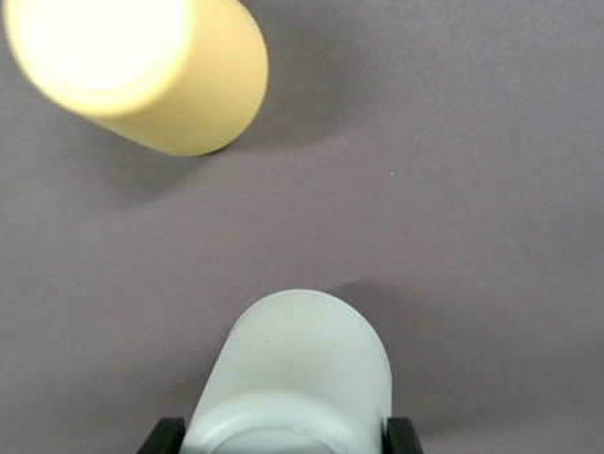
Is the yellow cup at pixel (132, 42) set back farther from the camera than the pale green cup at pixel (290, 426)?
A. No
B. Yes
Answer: B
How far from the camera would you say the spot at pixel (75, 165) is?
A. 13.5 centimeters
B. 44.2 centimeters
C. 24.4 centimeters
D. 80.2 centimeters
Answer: C
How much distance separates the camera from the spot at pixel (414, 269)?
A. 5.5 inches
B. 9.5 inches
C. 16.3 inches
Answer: B
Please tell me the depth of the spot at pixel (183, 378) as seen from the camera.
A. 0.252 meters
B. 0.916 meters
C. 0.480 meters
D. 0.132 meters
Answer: A
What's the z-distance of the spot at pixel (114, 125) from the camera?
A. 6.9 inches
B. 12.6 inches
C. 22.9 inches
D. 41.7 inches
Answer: A
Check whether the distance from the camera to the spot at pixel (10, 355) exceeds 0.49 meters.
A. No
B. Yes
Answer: A
